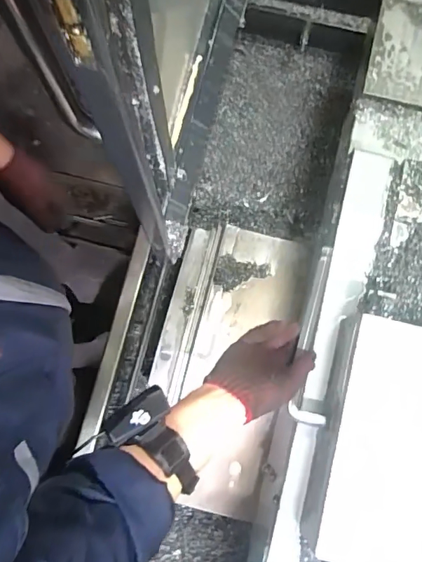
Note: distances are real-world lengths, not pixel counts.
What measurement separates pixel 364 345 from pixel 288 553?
31.1 centimetres

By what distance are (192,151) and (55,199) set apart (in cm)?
24.0

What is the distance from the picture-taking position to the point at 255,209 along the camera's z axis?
1.088m

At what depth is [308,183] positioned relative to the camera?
1096 millimetres

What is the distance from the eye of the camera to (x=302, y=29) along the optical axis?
3.344 ft

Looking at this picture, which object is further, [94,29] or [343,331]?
[343,331]

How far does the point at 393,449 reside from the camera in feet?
1.837

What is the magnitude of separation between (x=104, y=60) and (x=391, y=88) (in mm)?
674

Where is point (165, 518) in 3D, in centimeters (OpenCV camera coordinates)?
(-4.4, 23.0, 43.7)

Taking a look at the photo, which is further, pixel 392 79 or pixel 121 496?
pixel 392 79

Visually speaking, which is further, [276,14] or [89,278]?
[89,278]

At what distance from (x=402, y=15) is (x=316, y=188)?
0.386m

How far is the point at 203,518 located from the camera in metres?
0.919

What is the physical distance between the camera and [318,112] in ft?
3.711

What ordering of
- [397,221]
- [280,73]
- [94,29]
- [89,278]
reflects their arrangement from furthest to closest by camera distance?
[89,278] → [280,73] → [397,221] → [94,29]

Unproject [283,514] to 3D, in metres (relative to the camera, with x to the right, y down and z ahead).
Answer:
(0.102, 0.328, 0.635)

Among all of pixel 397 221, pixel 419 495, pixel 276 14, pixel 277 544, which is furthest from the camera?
pixel 276 14

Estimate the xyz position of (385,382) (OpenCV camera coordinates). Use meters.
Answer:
(0.223, 0.129, 0.578)

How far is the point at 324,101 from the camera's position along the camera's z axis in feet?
3.720

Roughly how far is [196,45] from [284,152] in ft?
1.638

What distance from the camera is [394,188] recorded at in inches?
27.85

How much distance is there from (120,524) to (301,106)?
3.368 feet

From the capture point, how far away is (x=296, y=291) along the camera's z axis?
2.868 ft
